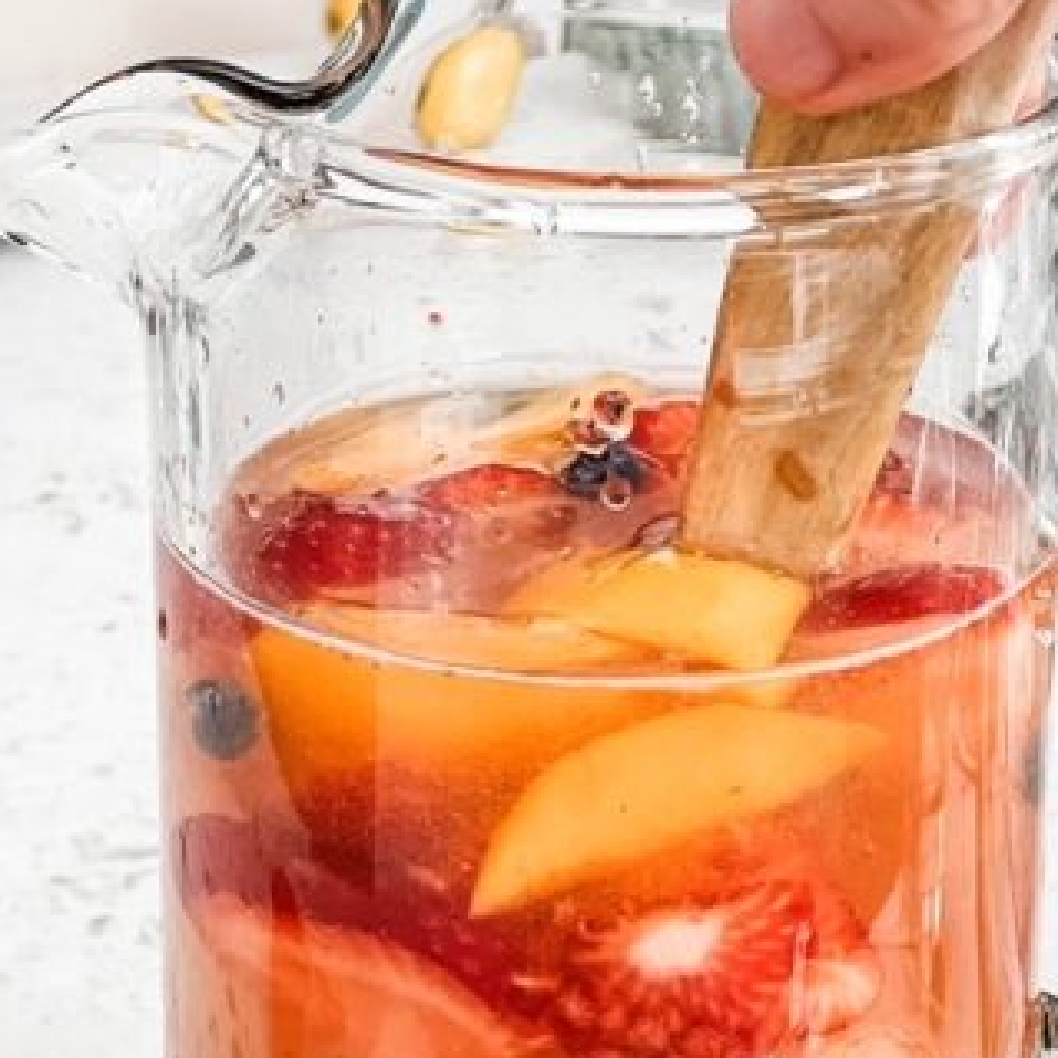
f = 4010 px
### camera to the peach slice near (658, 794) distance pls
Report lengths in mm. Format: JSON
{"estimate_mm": 456}

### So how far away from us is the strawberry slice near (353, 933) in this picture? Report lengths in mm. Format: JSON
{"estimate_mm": 468}

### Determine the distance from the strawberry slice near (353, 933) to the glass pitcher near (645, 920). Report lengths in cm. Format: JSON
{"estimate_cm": 3.5}

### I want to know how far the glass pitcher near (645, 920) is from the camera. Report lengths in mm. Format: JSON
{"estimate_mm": 459}

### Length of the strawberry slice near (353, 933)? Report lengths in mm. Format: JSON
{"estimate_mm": 49}

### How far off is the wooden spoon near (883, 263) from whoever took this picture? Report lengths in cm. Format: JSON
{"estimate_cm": 45.4}

